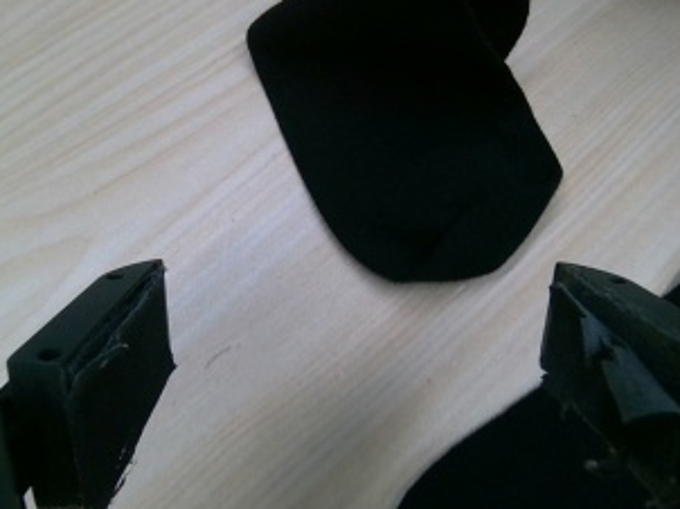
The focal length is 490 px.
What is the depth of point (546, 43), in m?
0.194
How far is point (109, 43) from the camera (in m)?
0.193
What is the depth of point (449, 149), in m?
0.165
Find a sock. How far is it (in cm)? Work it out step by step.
Location: (424, 156)
Edges: (292, 153), (527, 108)
Size in pixels = sqrt((527 - 292)**2 + (153 - 108)**2) = 239 px
Actual size ~ 8.3 cm
Distance from the camera = focal length * actual size / size in pixels = 490 * 8.3 / 239 = 17.0 cm
